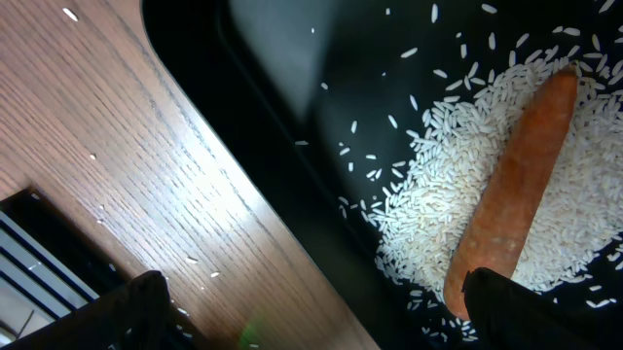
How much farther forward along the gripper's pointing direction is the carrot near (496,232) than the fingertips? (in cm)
Something like 4.9 cm.
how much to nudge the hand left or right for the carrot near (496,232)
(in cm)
About 8.6 cm to the right.
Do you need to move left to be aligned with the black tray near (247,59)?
Yes
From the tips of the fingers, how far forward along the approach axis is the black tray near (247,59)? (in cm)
Roughly 8.5 cm ahead of the tips.
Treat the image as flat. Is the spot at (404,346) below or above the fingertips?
The spot at (404,346) appears below the fingertips in the image.
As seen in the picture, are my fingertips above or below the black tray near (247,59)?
In the picture, the fingertips are below the black tray near (247,59).
